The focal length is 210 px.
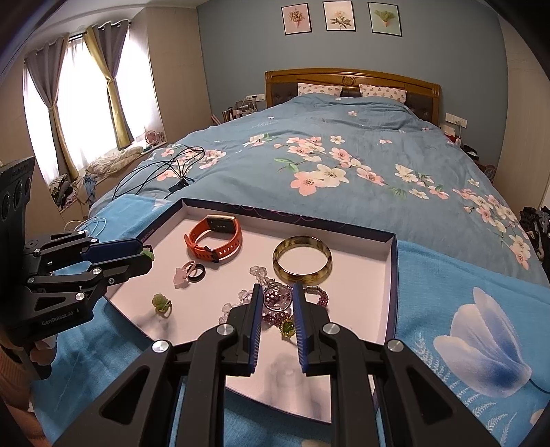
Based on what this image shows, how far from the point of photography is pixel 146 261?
147 millimetres

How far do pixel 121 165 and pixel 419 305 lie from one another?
7.684ft

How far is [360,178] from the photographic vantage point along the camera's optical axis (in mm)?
492

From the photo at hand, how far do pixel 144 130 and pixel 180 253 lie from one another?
2730 millimetres

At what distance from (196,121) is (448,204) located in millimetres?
2810

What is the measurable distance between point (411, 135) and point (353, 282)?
3.853ft

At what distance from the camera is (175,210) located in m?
0.289

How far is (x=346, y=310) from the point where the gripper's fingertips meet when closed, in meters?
0.081

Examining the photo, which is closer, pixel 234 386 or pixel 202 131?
pixel 234 386

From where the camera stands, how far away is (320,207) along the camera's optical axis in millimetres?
413

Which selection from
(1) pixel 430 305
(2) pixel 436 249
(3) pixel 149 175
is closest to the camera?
(1) pixel 430 305

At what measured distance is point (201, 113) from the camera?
7.632 ft

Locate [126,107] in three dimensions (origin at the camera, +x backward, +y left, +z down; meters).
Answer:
(-1.618, 1.719, -1.501)

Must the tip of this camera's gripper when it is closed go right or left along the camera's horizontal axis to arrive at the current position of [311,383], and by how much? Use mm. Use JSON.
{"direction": "right", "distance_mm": 26}

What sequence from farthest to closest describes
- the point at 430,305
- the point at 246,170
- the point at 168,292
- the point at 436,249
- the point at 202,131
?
1. the point at 202,131
2. the point at 246,170
3. the point at 436,249
4. the point at 168,292
5. the point at 430,305

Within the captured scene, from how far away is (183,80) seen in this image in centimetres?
186.5

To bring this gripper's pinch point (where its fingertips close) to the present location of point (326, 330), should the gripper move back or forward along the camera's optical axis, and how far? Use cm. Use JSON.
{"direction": "back", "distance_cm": 5.2}

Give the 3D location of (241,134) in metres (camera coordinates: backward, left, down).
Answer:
(-0.961, 0.175, -0.522)

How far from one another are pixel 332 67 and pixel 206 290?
2.265m

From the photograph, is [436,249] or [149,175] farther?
[149,175]

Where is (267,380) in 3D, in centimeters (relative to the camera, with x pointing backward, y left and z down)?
(-13.4, 0.6, 10.8)

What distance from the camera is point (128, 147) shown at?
1824 millimetres

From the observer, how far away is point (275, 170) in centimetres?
49.6

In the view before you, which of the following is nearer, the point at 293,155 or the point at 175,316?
the point at 175,316

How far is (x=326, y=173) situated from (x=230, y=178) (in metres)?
0.238

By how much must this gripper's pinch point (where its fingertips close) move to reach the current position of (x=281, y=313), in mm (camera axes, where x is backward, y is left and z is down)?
(-45, -3, 28)

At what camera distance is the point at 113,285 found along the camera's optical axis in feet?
0.666
